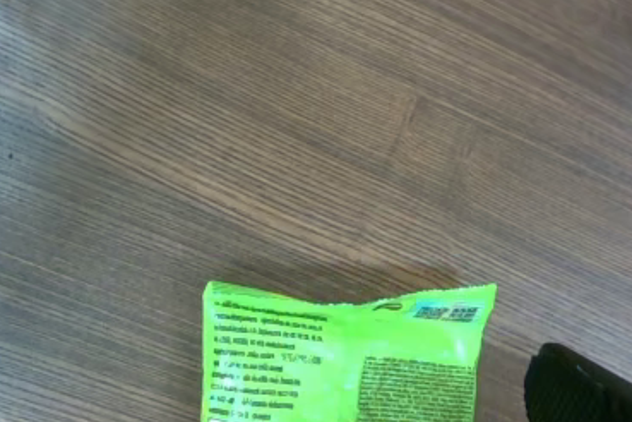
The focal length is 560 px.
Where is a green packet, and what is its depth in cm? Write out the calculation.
Position in the image: (341, 381)
Edges: (202, 384), (474, 387)
Span in the image = sqrt((474 - 202)^2 + (387 - 384)^2) = 272 px
Physical span ≈ 12.8 cm
Distance from the camera = focal length * physical span / span in the image = 560 * 12.8 / 272 = 26.4 cm
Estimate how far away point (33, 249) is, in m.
0.25
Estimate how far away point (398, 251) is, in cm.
27.8
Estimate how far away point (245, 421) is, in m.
0.23
